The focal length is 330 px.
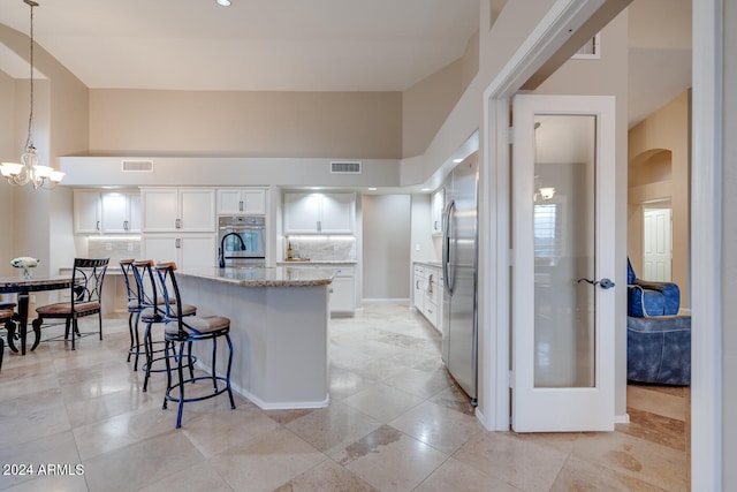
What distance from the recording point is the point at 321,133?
594cm

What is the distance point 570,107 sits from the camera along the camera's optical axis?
2.19m

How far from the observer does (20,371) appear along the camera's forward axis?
3.16 m

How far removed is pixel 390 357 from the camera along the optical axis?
141 inches

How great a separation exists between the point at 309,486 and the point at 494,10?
3.16 metres

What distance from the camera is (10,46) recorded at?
15.5 feet

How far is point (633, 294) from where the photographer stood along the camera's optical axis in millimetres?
2961

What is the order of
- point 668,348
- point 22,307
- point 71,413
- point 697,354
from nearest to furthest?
point 697,354
point 71,413
point 668,348
point 22,307

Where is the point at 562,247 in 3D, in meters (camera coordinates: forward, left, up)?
(2.28, -1.33, -0.01)

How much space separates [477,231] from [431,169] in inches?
93.9

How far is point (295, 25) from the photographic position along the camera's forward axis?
4500 millimetres

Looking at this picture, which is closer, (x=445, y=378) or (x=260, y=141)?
(x=445, y=378)

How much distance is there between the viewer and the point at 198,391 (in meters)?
2.80

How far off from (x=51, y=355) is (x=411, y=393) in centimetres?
394

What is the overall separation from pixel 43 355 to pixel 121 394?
5.99 ft

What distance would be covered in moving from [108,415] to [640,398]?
13.4 feet

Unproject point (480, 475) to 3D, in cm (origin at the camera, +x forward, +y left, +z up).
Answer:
(177, -60, -122)

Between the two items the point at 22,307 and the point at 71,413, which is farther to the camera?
the point at 22,307

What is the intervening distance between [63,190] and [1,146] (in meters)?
0.92

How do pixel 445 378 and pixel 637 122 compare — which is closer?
pixel 445 378

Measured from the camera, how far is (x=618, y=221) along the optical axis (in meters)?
2.28

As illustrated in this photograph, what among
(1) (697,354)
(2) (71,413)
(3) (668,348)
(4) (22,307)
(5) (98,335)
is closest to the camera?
(1) (697,354)

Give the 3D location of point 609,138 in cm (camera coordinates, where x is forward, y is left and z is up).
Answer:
(218, -159, 70)
